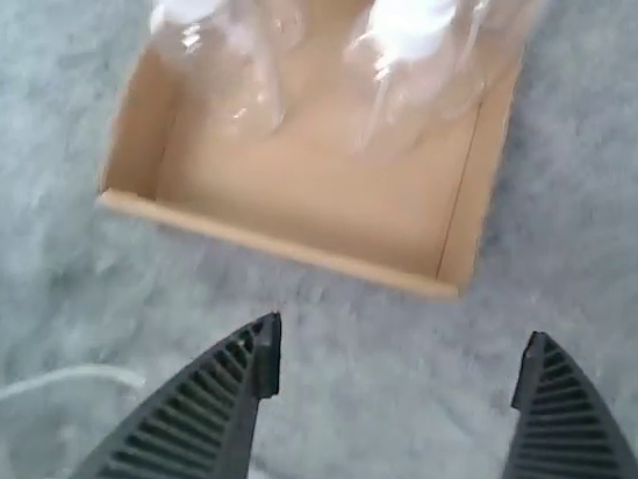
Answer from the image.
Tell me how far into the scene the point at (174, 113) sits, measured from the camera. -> In this image, the depth of the point at (174, 113) is roughly 0.28 metres.
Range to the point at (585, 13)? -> The camera sees the point at (585, 13) at a depth of 0.29 metres.
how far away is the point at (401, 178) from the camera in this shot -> The z-distance from the camera to the point at (401, 178) is 0.28 metres.
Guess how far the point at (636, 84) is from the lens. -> From the viewpoint of this photo, the point at (636, 84) is 0.29 metres away.
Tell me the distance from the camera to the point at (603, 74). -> Looking through the camera, the point at (603, 74) is about 0.29 metres away.
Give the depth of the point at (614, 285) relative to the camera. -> The z-distance from the camera to the point at (614, 285) is 0.27 metres.
